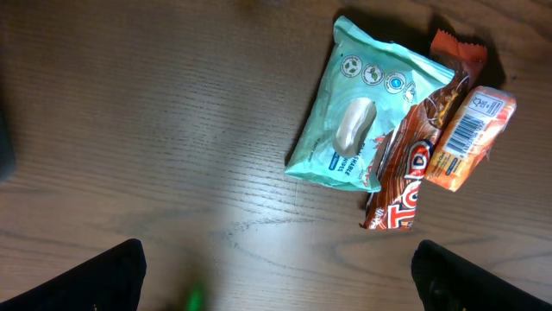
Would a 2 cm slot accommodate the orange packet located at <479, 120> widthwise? no
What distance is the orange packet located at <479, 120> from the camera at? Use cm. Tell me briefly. The orange packet located at <479, 120> has a depth from the camera of 20.0 cm.
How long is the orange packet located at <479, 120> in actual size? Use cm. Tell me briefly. Along its longest axis, the orange packet located at <479, 120> measures 7.8 cm.
